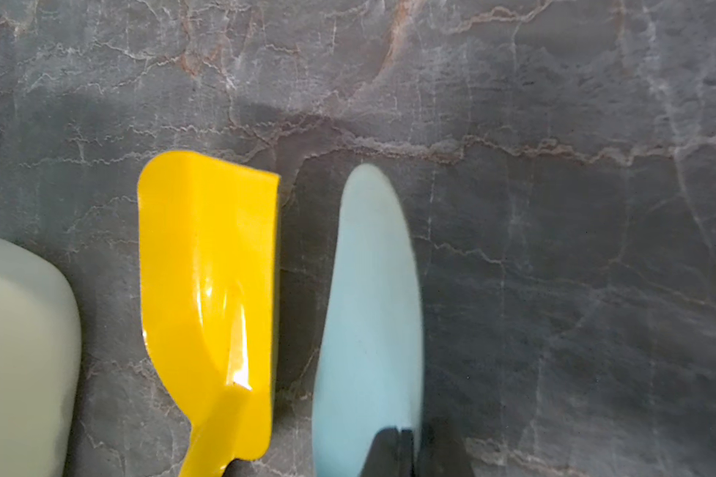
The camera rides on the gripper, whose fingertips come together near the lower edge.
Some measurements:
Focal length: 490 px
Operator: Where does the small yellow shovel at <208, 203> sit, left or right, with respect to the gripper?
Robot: left
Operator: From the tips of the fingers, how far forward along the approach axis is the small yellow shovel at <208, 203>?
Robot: 7.6 centimetres
